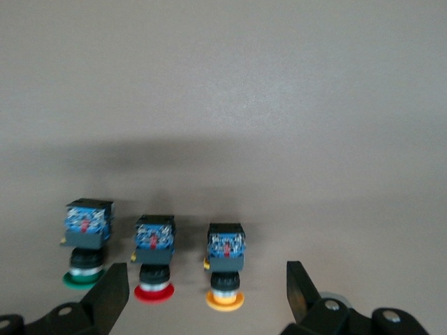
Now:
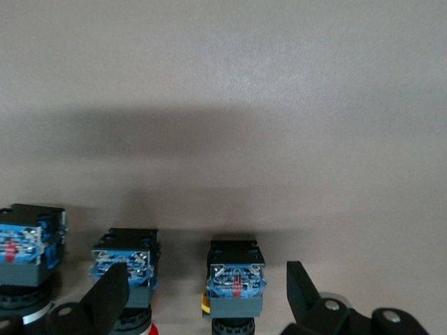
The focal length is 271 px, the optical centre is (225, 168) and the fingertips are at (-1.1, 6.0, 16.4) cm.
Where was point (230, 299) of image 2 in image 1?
[222, 258]
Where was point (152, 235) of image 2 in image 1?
[171, 218]
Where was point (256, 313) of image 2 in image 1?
[240, 268]
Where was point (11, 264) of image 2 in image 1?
[84, 234]
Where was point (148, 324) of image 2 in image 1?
[168, 278]
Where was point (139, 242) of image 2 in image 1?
[163, 221]
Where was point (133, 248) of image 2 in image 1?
[160, 223]
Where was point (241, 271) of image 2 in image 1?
[229, 239]
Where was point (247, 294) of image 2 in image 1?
[233, 254]
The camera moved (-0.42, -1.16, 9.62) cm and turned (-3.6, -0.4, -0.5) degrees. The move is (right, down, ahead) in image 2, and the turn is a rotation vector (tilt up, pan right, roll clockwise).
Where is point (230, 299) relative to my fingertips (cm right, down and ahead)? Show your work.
Same point in image 1: (222, 258)
Lens distortion: small
Without the rotation = (222, 258) rotated by (3.6, 0.4, 0.5) degrees = (223, 239)
Disparity in y = 239 - 299 = -60 px
Pixels from centre = 239 - 168 = 71 px
Depth = (focal length × move down - pixels from centre × move ahead) / disparity = (271 × (-1.16) - 71 × 9.62) / (-60) = (-314.36 - 683.02) / (-60) = -997.38 / (-60) = 16.6 cm
Right of the camera = (x - centre x) × depth / focal length = (230 - 225) × 16.6 / 271 = 0.3 cm
Down from the camera = (y - centre y) × depth / focal length = (299 - 168) × 16.6 / 271 = 8.0 cm
From the fingertips = (right, down, depth) - fingertips = (0.3, 8.0, 16.6) - (-1.1, 6.0, 16.4) = (1.4, 2.0, 0.2) cm
Would the fingertips close on that exact spot? no
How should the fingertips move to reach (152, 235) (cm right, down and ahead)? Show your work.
Same point in image 1: (171, 218)
Lens distortion: small
Without the rotation = (171, 218) rotated by (3.6, 0.4, 0.5) degrees = (173, 200)
Disparity in y = 200 - 235 = -35 px
Pixels from centre = 200 - 168 = 32 px
Depth = (focal length × move down - pixels from centre × move ahead) / disparity = (271 × (-1.16) - 32 × 9.62) / (-35) = (-314.36 - 307.84) / (-35) = -622.2 / (-35) = 17.8 cm
Right of the camera = (x - centre x) × depth / focal length = (152 - 225) × 17.8 / 271 = -4.8 cm
Down from the camera = (y - centre y) × depth / focal length = (235 - 168) × 17.8 / 271 = 4.4 cm
From the fingertips = (right, down, depth) - fingertips = (-4.8, 4.4, 17.8) - (-1.1, 6.0, 16.4) = (-3.7, -1.6, 1.4) cm
Would the fingertips close on that exact spot? no
